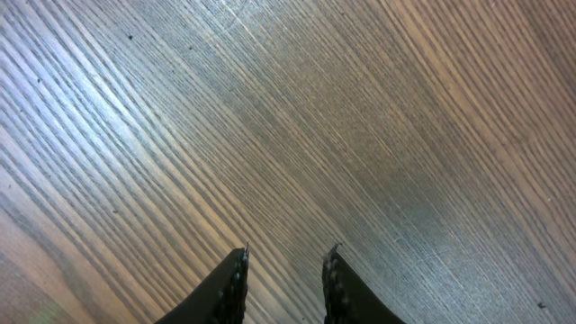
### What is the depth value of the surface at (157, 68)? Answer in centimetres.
15.3cm

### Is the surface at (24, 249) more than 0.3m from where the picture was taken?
no

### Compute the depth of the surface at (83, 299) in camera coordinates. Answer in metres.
0.196m

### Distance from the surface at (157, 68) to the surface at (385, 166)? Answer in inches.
5.2in

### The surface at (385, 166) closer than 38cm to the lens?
yes

